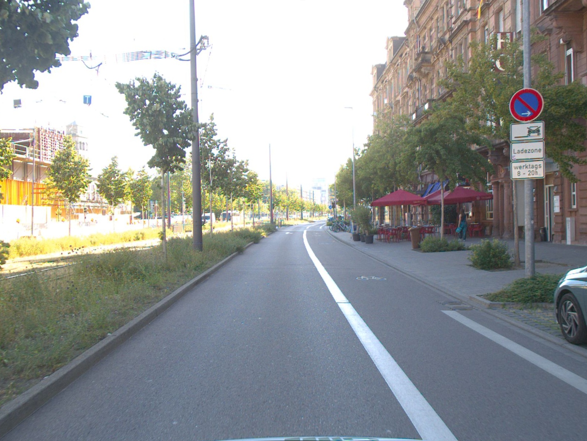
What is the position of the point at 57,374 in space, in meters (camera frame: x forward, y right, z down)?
(5.55, -2.20, 1.36)

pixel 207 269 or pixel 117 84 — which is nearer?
pixel 117 84

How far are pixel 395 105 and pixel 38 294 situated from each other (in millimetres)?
52638

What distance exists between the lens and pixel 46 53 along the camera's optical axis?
6.49m

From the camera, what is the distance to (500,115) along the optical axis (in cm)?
1620

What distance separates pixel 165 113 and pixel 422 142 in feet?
43.0

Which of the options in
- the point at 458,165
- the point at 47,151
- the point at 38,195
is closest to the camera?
the point at 458,165

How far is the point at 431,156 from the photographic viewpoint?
24.7 m

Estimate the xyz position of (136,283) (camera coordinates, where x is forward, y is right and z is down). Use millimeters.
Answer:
(12047, -3179, 1214)

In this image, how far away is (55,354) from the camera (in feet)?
19.6

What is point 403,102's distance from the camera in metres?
56.5

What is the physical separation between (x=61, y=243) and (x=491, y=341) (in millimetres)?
27940

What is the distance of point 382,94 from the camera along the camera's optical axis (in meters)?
68.4

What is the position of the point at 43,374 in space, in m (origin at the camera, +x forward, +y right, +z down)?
(5.74, -2.41, 1.41)

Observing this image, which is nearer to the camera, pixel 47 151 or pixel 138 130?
pixel 138 130

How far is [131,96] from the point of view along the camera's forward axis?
15.9m

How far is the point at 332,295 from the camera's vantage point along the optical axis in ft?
41.0

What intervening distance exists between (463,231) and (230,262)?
14.4 m

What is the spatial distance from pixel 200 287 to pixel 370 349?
6894 millimetres

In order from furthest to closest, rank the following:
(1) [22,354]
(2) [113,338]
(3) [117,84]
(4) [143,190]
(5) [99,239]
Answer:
(4) [143,190]
(5) [99,239]
(3) [117,84]
(2) [113,338]
(1) [22,354]

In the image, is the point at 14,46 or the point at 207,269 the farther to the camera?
the point at 207,269

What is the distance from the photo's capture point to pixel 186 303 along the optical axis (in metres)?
11.0

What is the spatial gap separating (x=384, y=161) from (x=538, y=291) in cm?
2618
